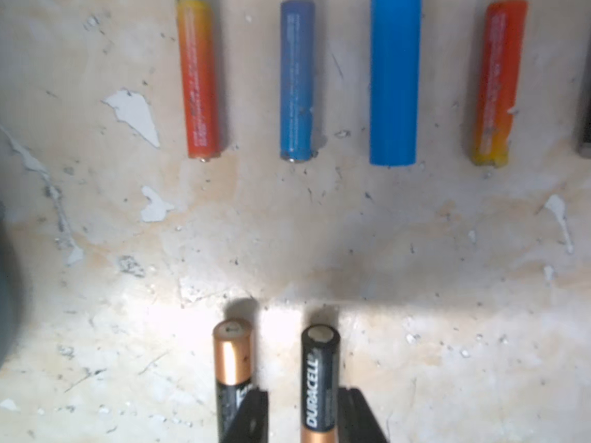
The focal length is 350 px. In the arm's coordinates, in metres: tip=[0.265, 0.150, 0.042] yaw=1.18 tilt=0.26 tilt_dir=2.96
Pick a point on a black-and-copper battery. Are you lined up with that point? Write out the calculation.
Black-and-copper battery: at (320, 337)
Going straight down, the gripper lands at: (293, 338)
Gap right in the image ≈ 0.010 m
Gap up in the image ≈ 0.005 m
Image right, in the arm's axes = (cos(yaw), sin(yaw)) = (cos(1.18), sin(1.18)) = (0.381, 0.925)
Image up, in the arm's axes = (-sin(yaw), cos(yaw)) = (-0.925, 0.381)
Move = gap right × image right + gap up × image up = 0.010 × (0.381, 0.925) + 0.005 × (-0.925, 0.381) = (-0.001, 0.011) m
New position = tip + move = (0.265, 0.150) + (-0.001, 0.011) = (0.264, 0.161) m
Length of the move = √((-0.001)² + 0.011²) = 0.011 m
Lined up (within 0.02 m)? 0.011 < 0.02, so yes
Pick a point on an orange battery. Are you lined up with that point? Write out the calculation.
Orange battery: at (506, 12)
Going straight down, the gripper lands at: (293, 338)
Gap right in the image ≈ 0.058 m
Gap up in the image ≈ 0.100 m
Image right, in the arm's axes = (cos(yaw), sin(yaw)) = (cos(1.18), sin(1.18)) = (0.381, 0.925)
Image up, in the arm's axes = (-sin(yaw), cos(yaw)) = (-0.925, 0.381)
Move = gap right × image right + gap up × image up = 0.058 × (0.381, 0.925) + 0.100 × (-0.925, 0.381) = (-0.070, 0.092) m
New position = tip + move = (0.265, 0.150) + (-0.070, 0.092) = (0.195, 0.242) m
Length of the move = √((-0.070)² + 0.092²) = 0.116 m
Lined up (within 0.02 m)? 0.116 ≥ 0.02, so no
